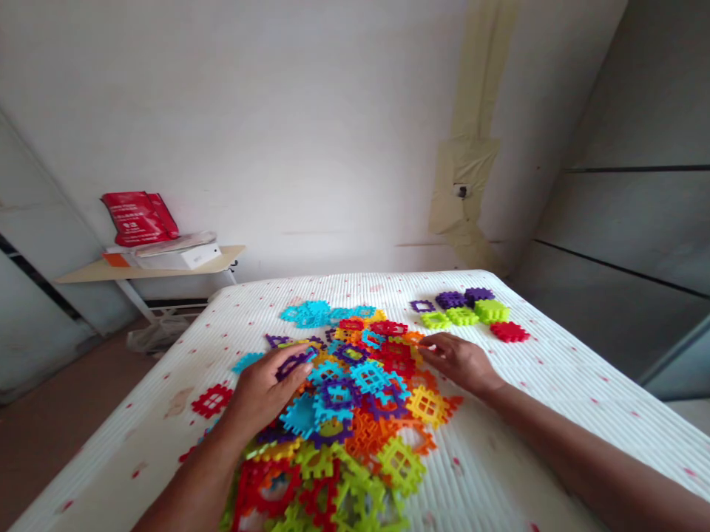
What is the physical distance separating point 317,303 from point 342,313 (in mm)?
76

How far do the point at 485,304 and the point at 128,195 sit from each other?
62.38 inches

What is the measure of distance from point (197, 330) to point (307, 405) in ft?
1.259

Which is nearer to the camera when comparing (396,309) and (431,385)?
(431,385)

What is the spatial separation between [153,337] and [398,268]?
1.462m

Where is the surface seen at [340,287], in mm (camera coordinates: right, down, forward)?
(-42, 85, 686)

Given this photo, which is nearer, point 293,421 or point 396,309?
point 293,421

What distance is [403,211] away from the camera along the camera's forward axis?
127.4cm

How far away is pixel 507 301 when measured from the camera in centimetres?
59.7

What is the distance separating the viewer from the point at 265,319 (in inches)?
22.23

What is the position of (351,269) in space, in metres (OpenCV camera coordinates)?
(-0.025, 0.030, 1.474)

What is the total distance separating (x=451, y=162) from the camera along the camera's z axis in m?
1.116

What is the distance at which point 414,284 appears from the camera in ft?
2.253

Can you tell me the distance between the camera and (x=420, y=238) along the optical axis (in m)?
1.356

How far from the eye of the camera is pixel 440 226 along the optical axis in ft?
4.290

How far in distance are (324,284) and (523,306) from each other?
51.7 cm

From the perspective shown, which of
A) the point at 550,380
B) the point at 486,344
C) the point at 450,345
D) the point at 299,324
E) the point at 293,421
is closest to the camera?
the point at 293,421

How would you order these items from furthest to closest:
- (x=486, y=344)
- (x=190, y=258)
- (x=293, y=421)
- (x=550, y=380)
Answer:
(x=190, y=258), (x=486, y=344), (x=550, y=380), (x=293, y=421)

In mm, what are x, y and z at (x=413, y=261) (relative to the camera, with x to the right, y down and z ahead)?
(354, -37, 1432)

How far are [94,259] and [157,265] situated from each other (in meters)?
0.677

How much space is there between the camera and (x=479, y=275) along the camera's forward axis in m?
0.712

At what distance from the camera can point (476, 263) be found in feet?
4.594

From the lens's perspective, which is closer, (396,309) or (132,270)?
(396,309)
